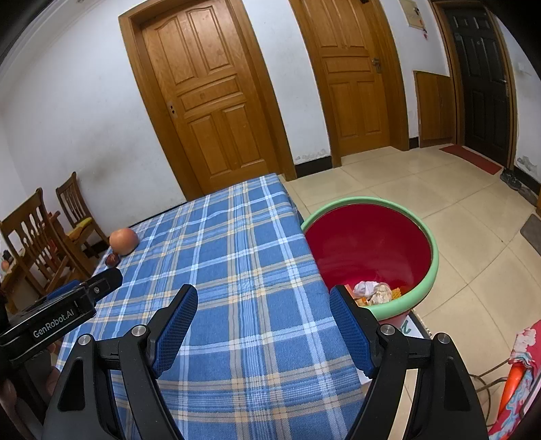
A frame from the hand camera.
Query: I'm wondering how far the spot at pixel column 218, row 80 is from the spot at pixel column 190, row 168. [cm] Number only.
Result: 83.8
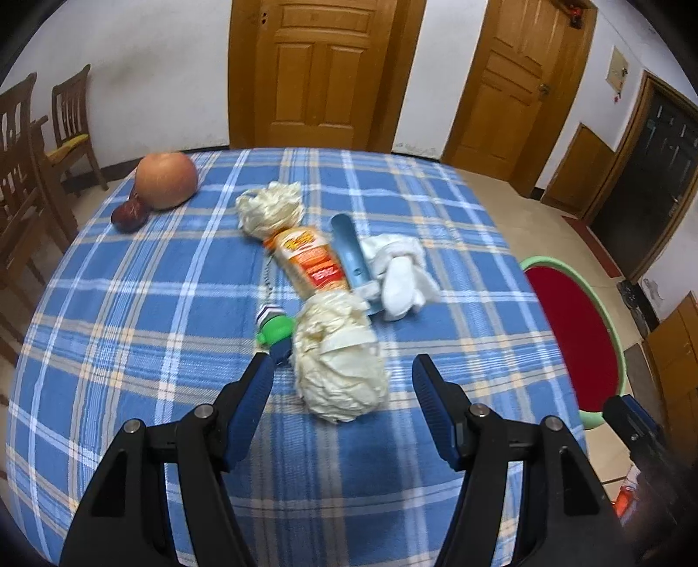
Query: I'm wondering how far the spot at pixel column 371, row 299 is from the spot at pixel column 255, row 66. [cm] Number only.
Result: 171.4
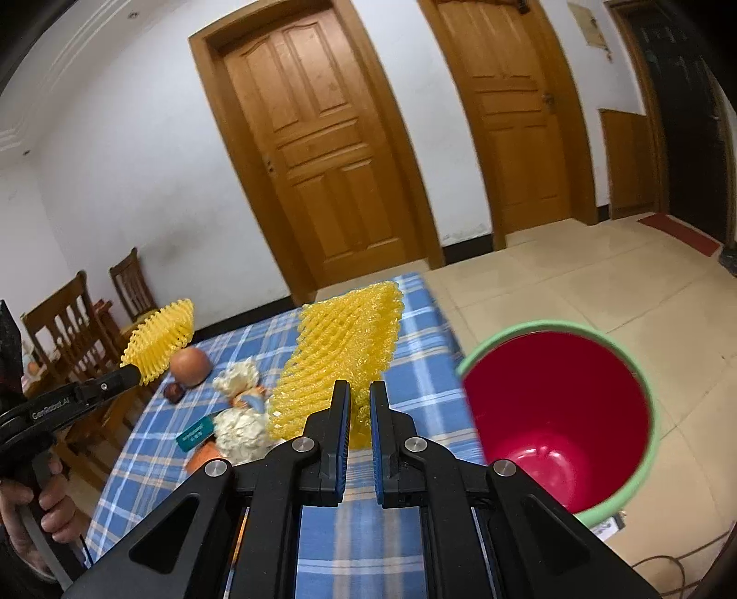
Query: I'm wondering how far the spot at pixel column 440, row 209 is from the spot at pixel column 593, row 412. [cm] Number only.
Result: 145.9
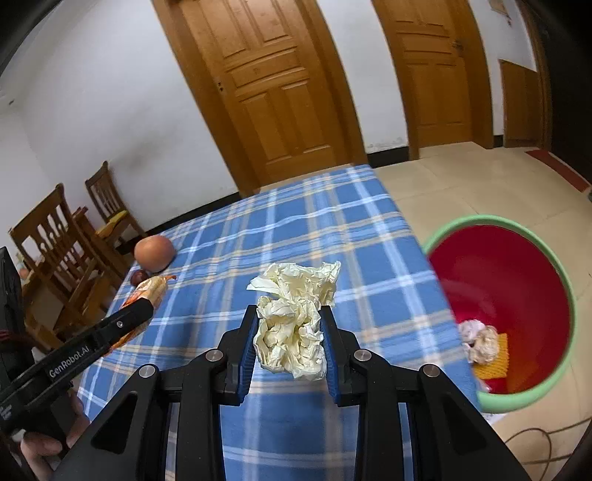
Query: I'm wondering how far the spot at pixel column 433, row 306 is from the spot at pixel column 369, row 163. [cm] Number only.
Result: 158.3
